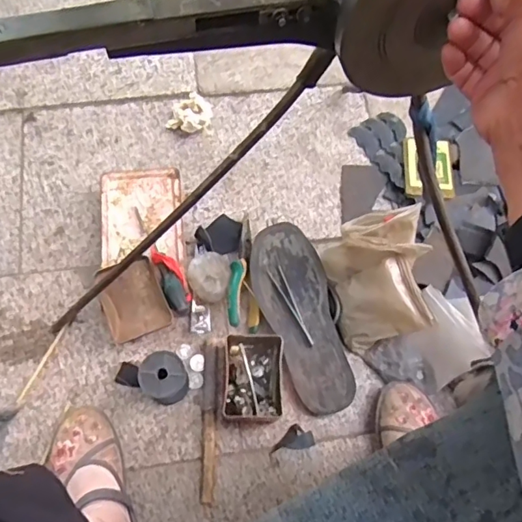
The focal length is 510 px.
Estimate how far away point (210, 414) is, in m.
0.71
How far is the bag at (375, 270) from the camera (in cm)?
73.2
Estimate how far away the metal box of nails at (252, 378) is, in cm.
72.2
